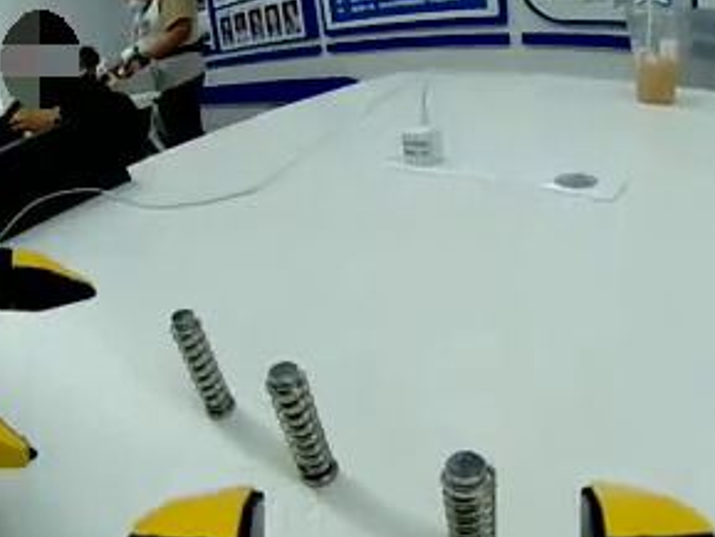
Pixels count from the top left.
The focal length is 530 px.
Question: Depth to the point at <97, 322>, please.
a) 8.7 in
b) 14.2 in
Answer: b)

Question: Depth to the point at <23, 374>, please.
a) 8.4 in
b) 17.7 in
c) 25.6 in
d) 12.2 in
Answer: d)

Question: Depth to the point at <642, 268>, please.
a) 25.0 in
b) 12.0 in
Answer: b)

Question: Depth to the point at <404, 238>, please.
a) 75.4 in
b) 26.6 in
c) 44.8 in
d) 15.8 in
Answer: d)

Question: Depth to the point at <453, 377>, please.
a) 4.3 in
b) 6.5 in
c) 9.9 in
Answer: c)

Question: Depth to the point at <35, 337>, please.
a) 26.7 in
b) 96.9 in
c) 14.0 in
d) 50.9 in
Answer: c)

